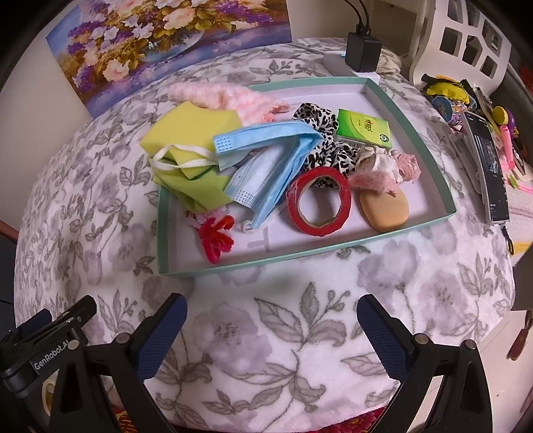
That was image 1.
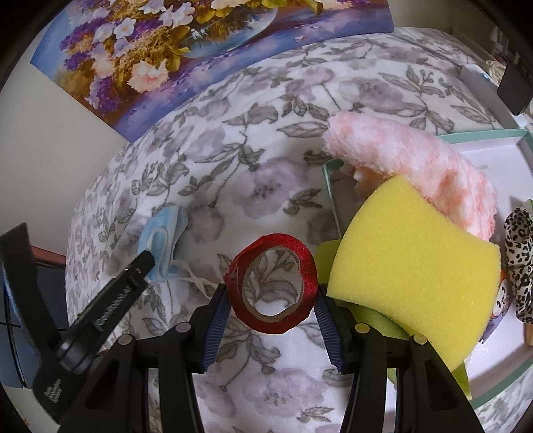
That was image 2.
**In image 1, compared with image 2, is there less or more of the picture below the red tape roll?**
More

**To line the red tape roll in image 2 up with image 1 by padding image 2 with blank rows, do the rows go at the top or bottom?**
Bottom

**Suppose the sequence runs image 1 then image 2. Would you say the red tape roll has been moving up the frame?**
No

